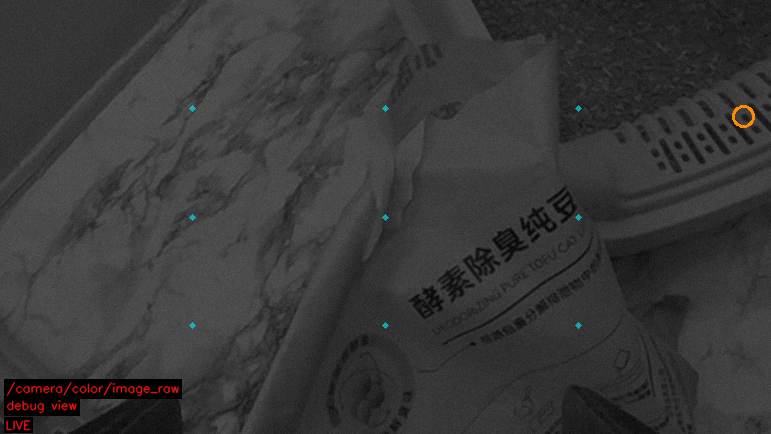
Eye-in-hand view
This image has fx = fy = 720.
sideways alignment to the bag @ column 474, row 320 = 1.4 inches to the right.
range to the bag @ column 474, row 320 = 11.1 inches.
